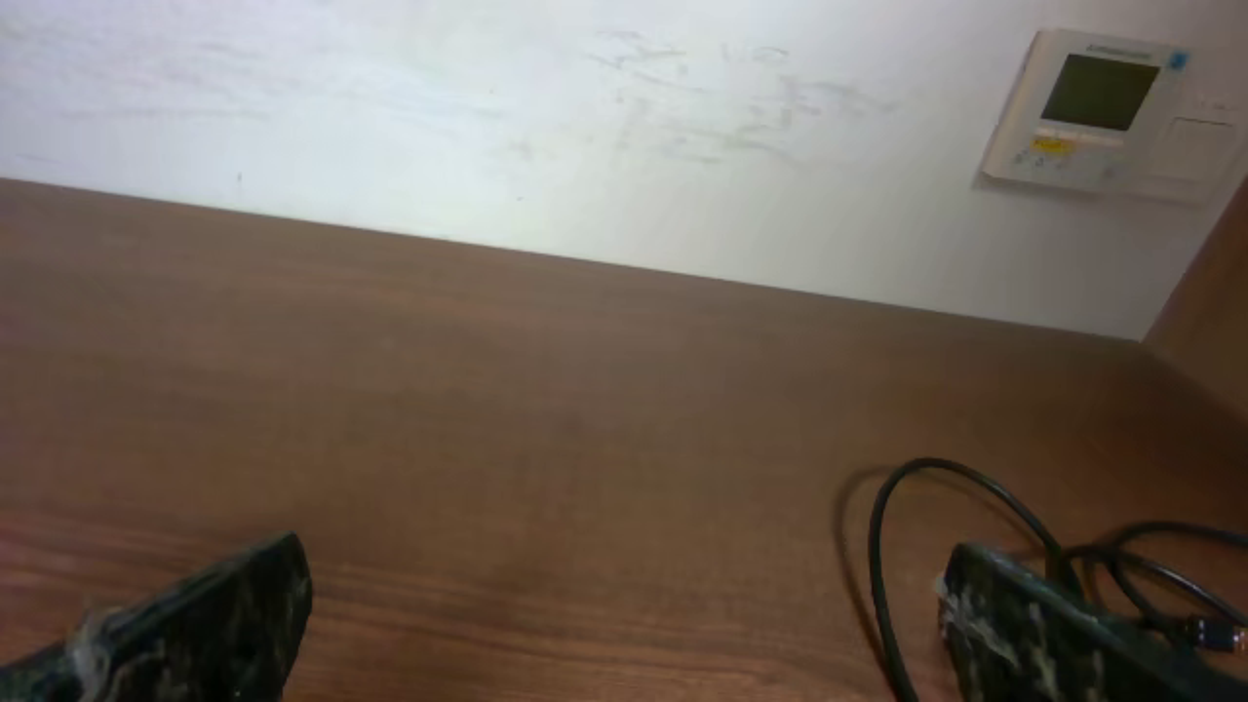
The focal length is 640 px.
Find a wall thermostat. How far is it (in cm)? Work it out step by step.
Pixel: (1102, 129)
Edges: (1105, 189), (1128, 39)
Size in pixels = sqrt((1128 - 1105)^2 + (189 - 39)^2) = 152 px
Actual size ≈ 12.8 cm
Distance from the camera = focal length * actual size / size in pixels = 640 * 12.8 / 152 = 53.9 cm
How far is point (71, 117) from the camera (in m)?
0.569
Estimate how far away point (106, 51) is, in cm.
54.0
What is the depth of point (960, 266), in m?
0.631
